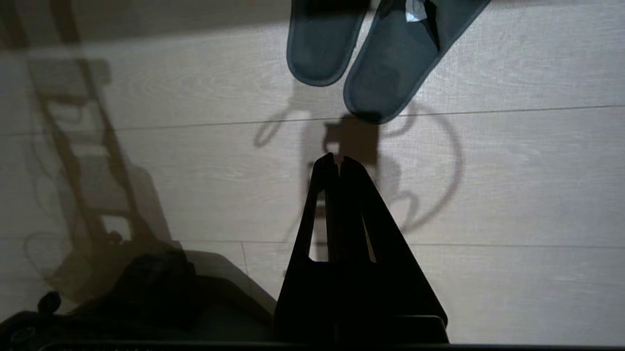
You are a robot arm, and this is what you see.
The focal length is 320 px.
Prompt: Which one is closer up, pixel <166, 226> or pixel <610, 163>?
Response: pixel <610, 163>

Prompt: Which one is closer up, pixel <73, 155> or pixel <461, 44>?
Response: pixel <461, 44>

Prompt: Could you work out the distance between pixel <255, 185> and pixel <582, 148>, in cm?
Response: around 43.6cm

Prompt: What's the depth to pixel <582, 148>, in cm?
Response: around 39.1cm

